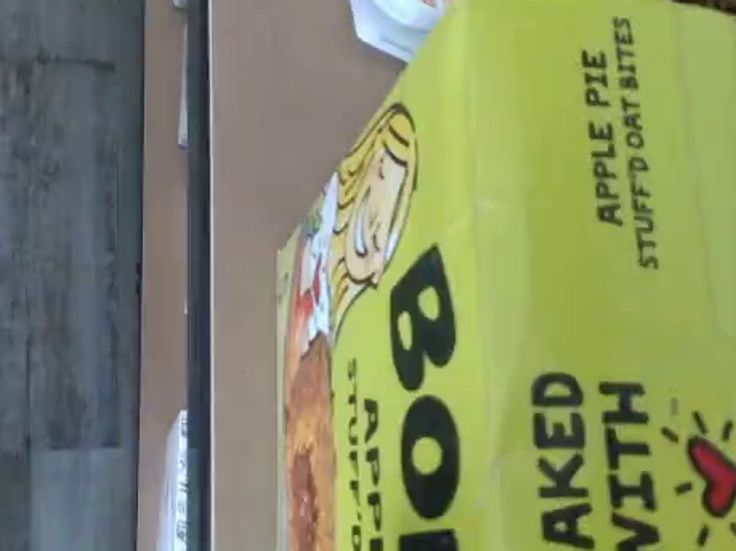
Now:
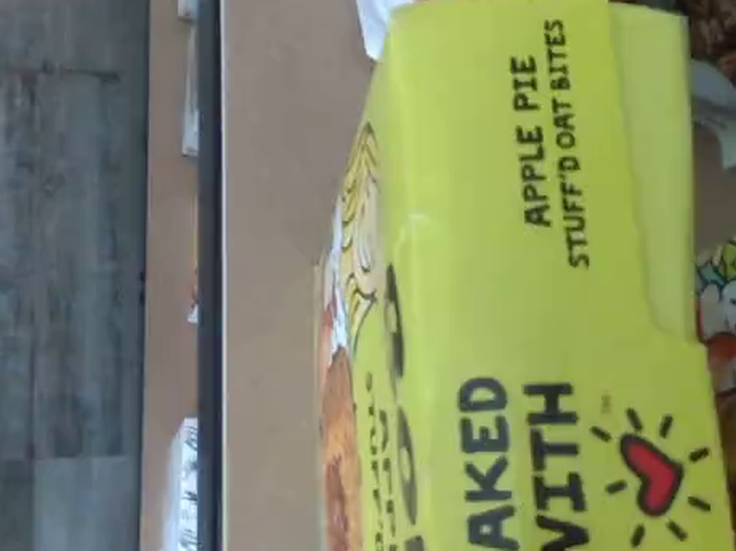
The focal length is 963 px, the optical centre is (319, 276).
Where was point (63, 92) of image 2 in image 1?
[58, 82]
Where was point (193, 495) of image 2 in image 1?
[186, 487]
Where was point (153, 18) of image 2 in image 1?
[148, 7]
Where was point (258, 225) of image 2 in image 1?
[246, 211]
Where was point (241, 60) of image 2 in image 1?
[228, 43]
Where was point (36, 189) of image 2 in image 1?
[31, 180]
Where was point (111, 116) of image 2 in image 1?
[107, 106]
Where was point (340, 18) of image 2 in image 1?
[330, 0]
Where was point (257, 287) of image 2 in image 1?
[245, 274]
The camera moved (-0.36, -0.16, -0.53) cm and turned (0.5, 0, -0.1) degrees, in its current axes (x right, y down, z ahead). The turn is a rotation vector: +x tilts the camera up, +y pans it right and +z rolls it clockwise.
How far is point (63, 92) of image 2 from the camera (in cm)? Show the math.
Same point in image 1: (58, 82)
Lens distortion: small
Without the rotation = (58, 82) rotated by (-0.5, 0, 0.1) degrees = (59, 90)
Disparity in x = 59 − 63 = -4 px, too small to triangulate
Estimated depth ≈ 107.4 cm
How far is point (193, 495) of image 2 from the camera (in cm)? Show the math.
Same point in image 1: (186, 487)
Lens distortion: small
Without the rotation = (186, 487) rotated by (-0.5, 0, 0.1) degrees = (185, 496)
Disparity in x = 185 − 193 = -8 px, too small to triangulate
Estimated depth ≈ 72.6 cm
